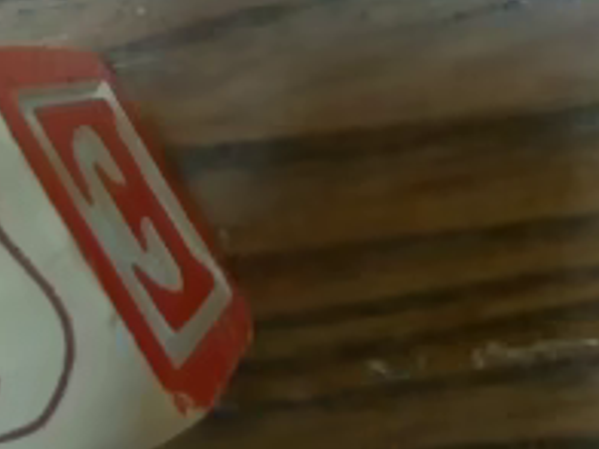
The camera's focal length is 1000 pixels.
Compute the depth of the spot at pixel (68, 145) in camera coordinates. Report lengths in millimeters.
71
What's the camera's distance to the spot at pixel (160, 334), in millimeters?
69
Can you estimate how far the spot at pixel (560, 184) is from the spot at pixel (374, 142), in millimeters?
17
